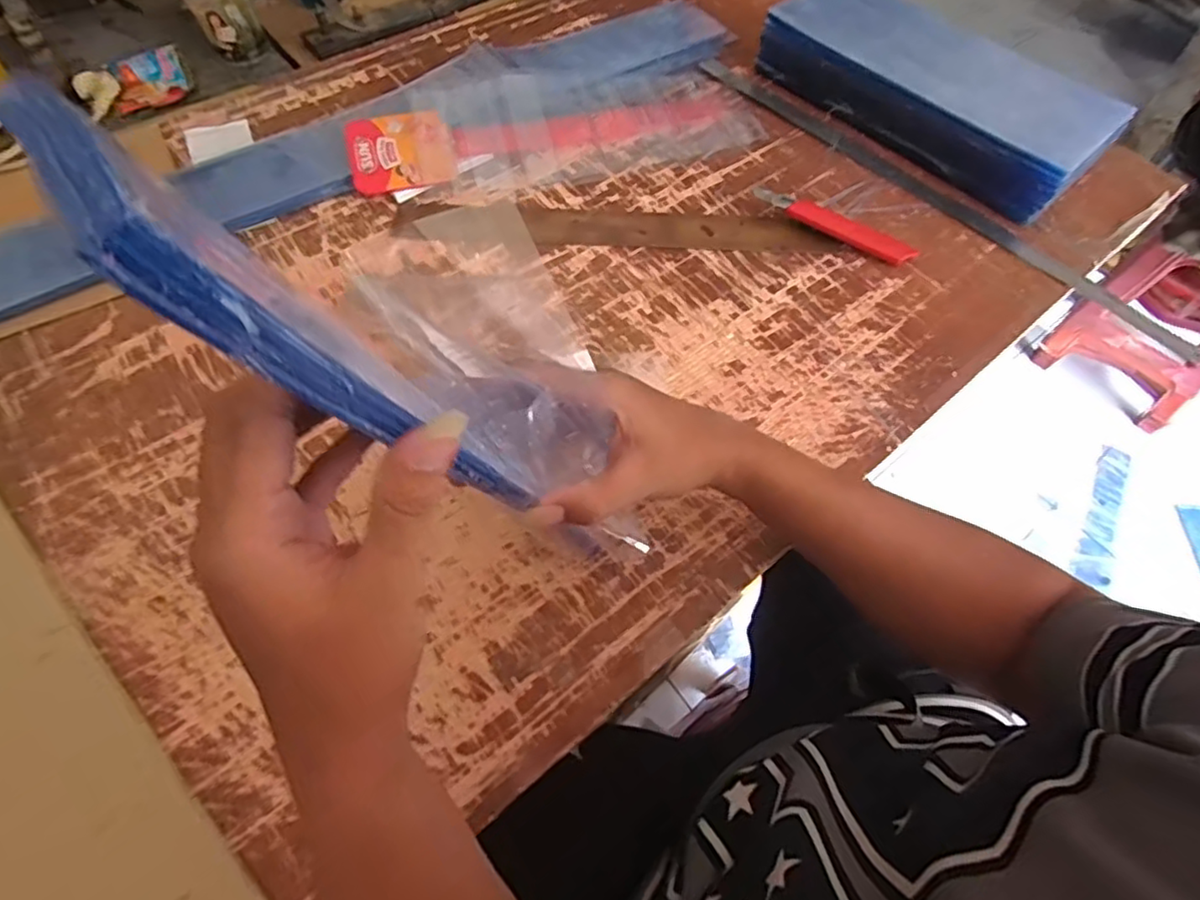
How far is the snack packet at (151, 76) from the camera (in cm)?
74.6
